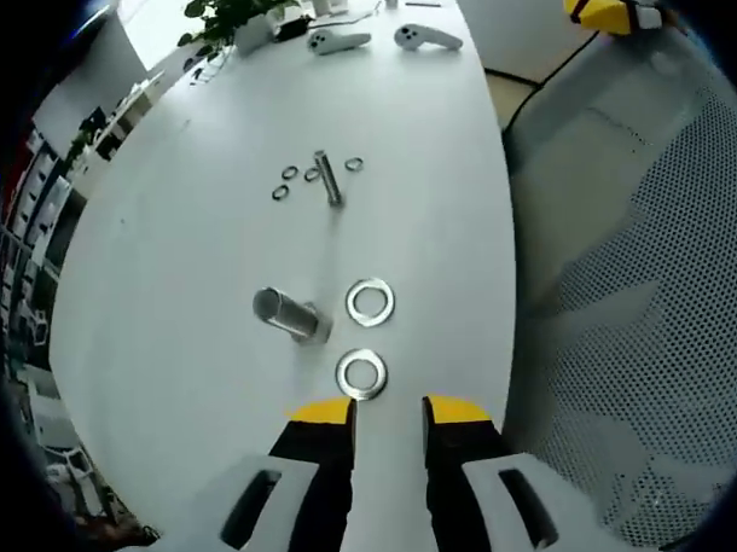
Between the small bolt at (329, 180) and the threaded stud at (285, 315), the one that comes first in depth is the threaded stud.
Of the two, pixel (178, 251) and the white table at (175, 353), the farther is pixel (178, 251).
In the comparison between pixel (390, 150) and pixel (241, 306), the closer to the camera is pixel (241, 306).
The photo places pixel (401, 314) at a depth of 18 cm.
